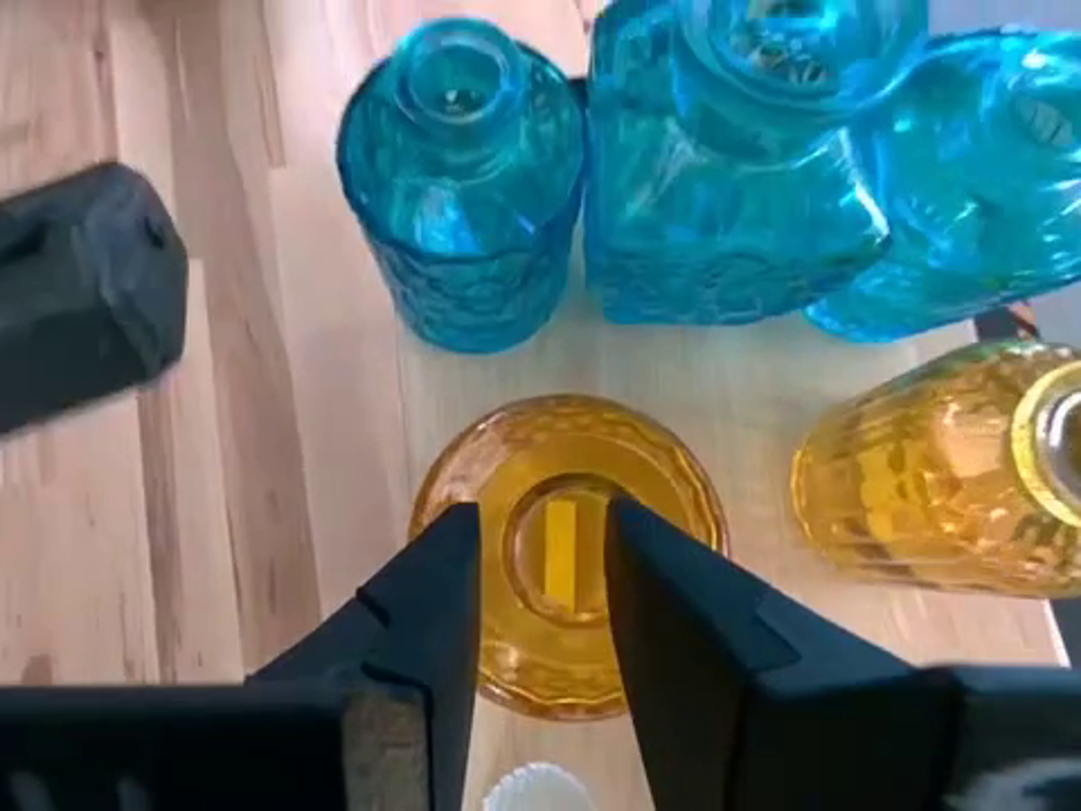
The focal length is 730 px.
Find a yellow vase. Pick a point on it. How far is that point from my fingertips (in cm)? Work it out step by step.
Where the fingertips would meet: at (543, 530), depth ≈ 10.9 cm
Yellow vase: at (987, 476), depth ≈ 15.6 cm
Ahead = object depth - fingertip depth = 15.6 - 10.9 = 4.7 cm
Right of the fingertips ≈ 10.0 cm
Down from the fingertips ≈ -0.3 cm
Total distance = √(ahead² + right² + down²) = √(4.7² + 10.0² + (-0.3)²) = 11.1 cm
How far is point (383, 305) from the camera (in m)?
0.41
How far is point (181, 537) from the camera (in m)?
0.39
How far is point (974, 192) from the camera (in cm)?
16.5
